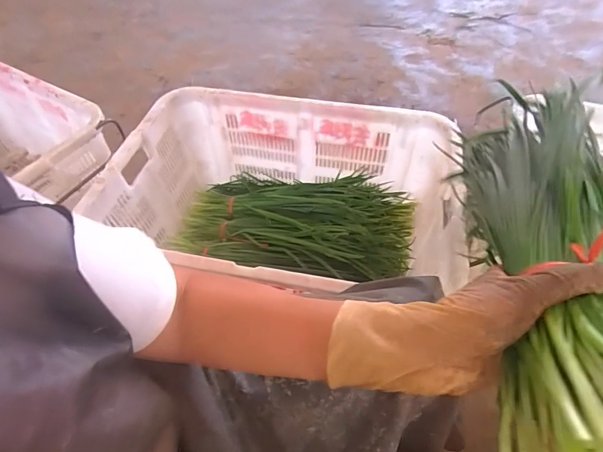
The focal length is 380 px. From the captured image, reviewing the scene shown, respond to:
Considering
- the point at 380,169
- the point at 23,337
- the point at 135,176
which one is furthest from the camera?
the point at 380,169

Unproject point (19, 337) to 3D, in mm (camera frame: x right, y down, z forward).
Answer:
(-148, 58, 197)

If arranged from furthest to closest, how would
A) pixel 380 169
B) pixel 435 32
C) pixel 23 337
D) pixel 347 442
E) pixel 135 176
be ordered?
pixel 435 32, pixel 380 169, pixel 135 176, pixel 347 442, pixel 23 337

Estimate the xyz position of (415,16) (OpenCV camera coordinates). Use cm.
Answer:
(65.2, -120.3, 214.8)

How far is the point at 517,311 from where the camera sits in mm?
230

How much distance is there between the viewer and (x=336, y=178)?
3.356 feet

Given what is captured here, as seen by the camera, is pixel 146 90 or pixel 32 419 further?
pixel 146 90

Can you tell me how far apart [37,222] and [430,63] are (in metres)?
1.797

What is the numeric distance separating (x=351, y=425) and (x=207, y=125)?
78.2cm

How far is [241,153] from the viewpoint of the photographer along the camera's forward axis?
1.026 m

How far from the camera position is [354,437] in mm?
386

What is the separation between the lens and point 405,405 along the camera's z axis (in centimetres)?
37.4

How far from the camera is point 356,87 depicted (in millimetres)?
1610

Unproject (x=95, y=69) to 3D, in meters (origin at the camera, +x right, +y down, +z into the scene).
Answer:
(-0.913, -0.695, 1.663)

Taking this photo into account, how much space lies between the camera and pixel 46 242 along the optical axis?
0.206 m

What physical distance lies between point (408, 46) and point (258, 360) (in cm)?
190.6

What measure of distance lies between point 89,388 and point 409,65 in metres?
1.803

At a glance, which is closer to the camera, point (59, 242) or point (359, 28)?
point (59, 242)

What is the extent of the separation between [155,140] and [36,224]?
0.700 meters

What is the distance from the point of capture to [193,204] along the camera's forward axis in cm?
106.5

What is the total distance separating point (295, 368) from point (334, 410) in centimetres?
13.9

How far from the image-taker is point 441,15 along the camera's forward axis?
212.1 cm

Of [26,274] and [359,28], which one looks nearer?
[26,274]
